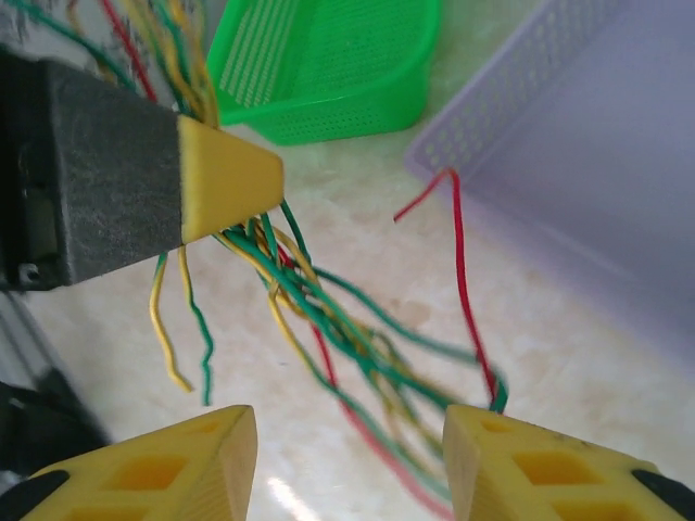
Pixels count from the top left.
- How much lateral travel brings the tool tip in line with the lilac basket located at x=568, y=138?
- Maybe 0.192 meters right.
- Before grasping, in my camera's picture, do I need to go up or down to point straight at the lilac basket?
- Go up to aim at the lilac basket.
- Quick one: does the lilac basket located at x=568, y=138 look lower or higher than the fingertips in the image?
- The lilac basket located at x=568, y=138 is higher in the image.
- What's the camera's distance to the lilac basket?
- Its depth is about 0.368 meters.
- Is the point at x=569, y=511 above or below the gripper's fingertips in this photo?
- In the photo, the point at x=569, y=511 is below the gripper's fingertips.
